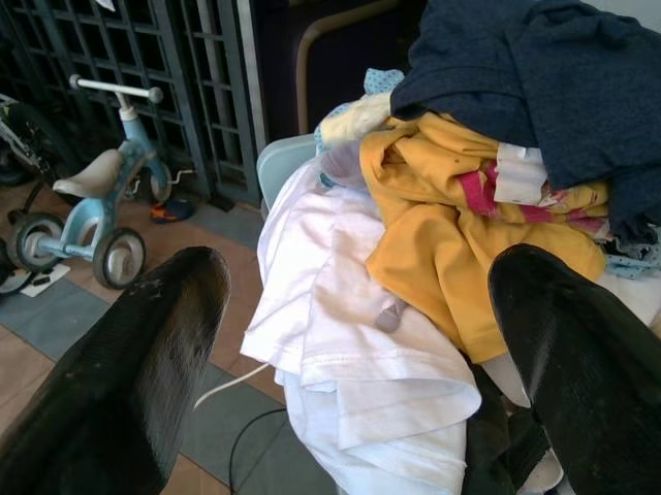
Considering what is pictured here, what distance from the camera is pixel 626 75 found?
0.231m

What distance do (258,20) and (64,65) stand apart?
67.8 centimetres

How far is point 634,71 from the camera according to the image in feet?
0.758

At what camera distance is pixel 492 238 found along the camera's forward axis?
268mm

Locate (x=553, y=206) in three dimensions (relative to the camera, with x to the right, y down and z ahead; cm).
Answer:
(13.3, -2.5, 25.7)

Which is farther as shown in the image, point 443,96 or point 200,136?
point 200,136

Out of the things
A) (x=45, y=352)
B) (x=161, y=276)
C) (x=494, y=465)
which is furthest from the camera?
(x=45, y=352)

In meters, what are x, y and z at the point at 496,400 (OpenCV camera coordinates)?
(0.092, 0.088, 0.240)

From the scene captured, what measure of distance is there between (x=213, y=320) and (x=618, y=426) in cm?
7.7

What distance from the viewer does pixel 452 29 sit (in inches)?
10.09

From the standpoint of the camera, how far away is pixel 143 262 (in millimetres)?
1162

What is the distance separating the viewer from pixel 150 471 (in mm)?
65

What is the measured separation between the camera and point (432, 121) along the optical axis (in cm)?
27.0

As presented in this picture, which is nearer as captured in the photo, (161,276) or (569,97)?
(161,276)

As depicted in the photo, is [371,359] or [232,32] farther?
[232,32]

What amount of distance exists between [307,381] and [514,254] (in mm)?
195

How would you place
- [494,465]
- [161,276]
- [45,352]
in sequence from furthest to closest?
[45,352] > [494,465] > [161,276]

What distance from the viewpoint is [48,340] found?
3.393 feet

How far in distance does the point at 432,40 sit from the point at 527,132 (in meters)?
0.084

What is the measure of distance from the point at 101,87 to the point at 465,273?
1252 mm

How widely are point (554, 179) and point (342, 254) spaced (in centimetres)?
14.2

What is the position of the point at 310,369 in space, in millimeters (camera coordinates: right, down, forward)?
(-16, 77, 265)

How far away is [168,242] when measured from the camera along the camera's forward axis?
125.6 cm
